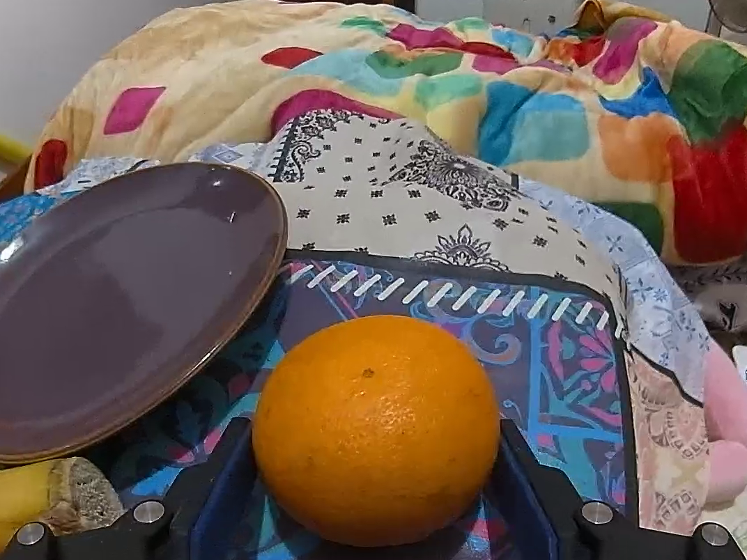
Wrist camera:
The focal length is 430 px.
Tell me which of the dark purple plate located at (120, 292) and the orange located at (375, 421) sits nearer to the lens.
the orange

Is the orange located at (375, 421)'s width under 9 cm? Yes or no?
yes

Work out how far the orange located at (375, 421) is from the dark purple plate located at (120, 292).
~15.0 cm

